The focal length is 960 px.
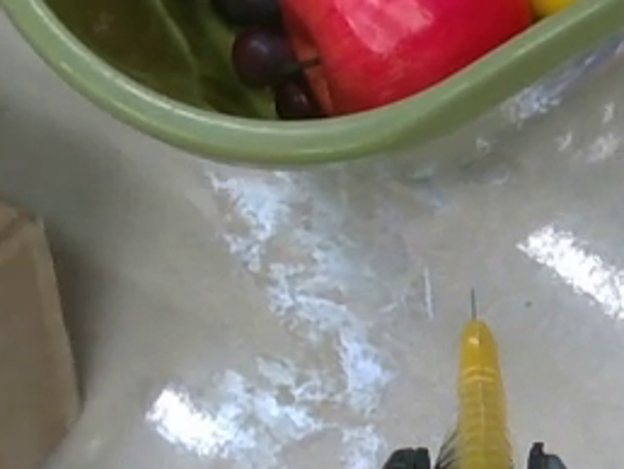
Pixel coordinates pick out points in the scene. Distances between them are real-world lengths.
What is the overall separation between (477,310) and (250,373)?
0.303ft

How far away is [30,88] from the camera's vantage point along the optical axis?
41.1cm

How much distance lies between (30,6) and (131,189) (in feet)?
0.579

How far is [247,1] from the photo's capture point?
12.72 inches

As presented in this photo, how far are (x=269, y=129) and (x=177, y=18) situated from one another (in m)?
0.159

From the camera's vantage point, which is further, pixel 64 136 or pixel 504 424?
pixel 64 136

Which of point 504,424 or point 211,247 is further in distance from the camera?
point 211,247

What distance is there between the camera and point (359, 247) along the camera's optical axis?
374 millimetres

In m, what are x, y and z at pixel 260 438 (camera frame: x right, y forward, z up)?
(-0.020, 0.376, -0.080)

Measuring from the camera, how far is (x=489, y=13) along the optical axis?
281mm

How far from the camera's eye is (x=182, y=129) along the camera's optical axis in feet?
0.705

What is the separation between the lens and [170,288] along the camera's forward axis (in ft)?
1.280

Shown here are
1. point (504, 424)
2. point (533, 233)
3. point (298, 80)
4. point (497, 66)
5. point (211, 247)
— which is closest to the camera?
point (504, 424)

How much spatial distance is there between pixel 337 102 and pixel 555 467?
0.590ft

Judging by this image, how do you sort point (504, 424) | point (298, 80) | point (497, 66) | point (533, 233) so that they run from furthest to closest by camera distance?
point (533, 233) → point (298, 80) → point (497, 66) → point (504, 424)

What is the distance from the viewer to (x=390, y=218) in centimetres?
37.2

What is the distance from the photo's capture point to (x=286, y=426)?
374 millimetres

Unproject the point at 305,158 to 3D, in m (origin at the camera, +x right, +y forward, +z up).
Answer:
(-0.001, 0.208, 0.016)

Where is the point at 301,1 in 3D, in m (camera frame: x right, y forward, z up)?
(-0.002, 0.290, 0.067)

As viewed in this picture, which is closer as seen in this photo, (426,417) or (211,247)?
(426,417)

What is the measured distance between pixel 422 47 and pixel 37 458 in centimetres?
21.9

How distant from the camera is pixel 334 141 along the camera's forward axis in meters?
0.205

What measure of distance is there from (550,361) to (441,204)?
0.241 ft
